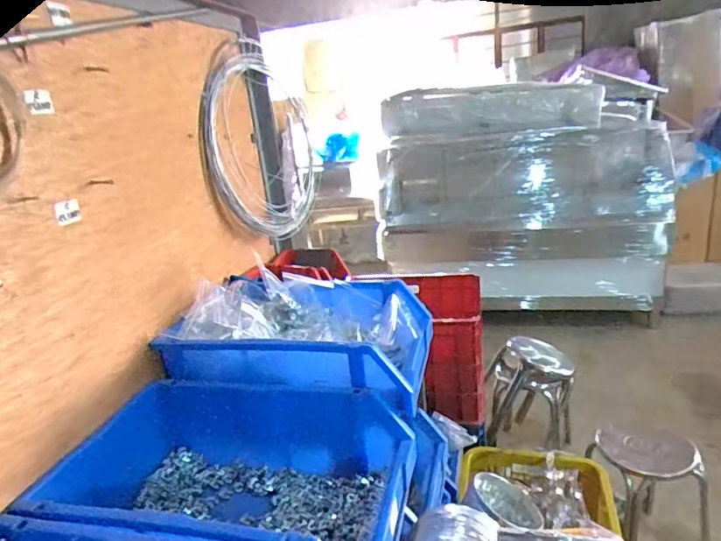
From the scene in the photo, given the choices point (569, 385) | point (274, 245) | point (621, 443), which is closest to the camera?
point (274, 245)

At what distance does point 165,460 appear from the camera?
83.4cm

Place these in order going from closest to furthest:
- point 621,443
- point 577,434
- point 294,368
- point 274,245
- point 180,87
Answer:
point 294,368 < point 180,87 < point 274,245 < point 621,443 < point 577,434

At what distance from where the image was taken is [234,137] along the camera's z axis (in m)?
1.108

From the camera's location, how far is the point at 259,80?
48.60 inches

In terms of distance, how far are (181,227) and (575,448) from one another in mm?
2009

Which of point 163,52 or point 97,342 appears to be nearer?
point 97,342

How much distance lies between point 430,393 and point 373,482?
634 millimetres

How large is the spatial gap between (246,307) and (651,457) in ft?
4.486

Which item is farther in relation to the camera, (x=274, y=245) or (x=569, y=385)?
(x=569, y=385)

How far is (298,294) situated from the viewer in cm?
98.6

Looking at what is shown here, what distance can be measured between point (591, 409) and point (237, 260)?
1967 millimetres

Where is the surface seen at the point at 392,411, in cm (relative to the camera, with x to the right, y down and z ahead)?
(4.9, 21.6, 77.0)

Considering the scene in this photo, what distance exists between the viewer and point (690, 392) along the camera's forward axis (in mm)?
2321

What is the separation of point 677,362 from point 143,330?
2561mm

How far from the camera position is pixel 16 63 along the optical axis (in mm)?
617

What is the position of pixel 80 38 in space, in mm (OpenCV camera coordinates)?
(-411, -340, 734)

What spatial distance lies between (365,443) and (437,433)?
410mm

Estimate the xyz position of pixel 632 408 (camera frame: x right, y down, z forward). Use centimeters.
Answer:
(126.7, 64.3, 233.1)

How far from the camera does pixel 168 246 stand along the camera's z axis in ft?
2.847

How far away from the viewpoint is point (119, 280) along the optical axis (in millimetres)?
755

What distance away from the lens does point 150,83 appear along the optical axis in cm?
86.3

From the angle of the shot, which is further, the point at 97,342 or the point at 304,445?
the point at 304,445
